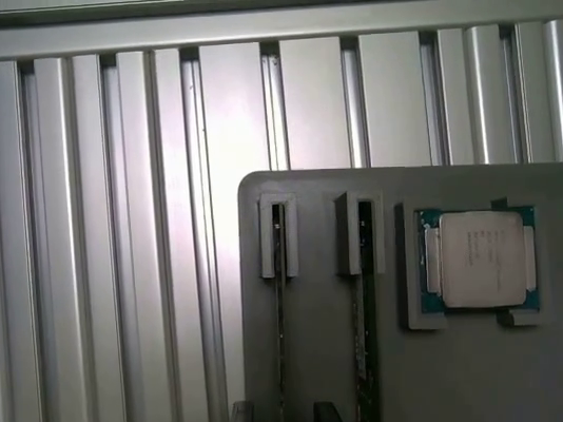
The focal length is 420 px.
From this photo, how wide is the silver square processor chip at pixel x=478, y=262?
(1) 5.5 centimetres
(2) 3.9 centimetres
(2) 3.9 centimetres
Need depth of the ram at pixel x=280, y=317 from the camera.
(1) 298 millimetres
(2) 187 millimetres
(2) 187 millimetres
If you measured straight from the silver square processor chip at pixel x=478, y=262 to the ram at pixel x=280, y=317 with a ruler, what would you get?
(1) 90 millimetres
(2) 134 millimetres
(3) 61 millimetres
(1) 90 millimetres
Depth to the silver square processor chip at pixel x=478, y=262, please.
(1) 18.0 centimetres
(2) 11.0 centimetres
(1) 18.0 centimetres
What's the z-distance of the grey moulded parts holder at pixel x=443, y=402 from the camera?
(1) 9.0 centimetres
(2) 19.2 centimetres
(2) 19.2 centimetres
